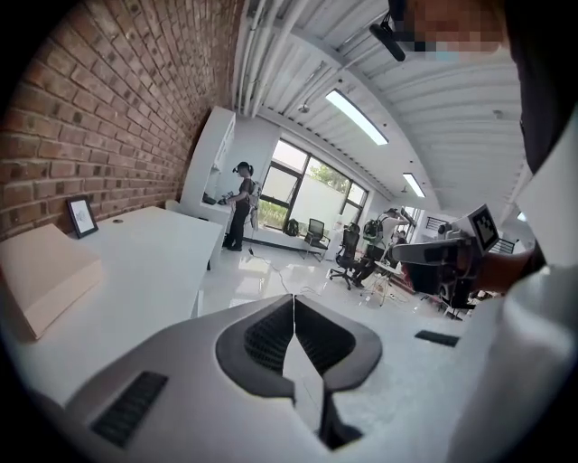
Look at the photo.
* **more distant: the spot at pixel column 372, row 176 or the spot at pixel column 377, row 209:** the spot at pixel column 377, row 209
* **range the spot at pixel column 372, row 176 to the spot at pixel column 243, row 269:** 5.33 m
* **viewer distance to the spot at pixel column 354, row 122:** 2.22 m
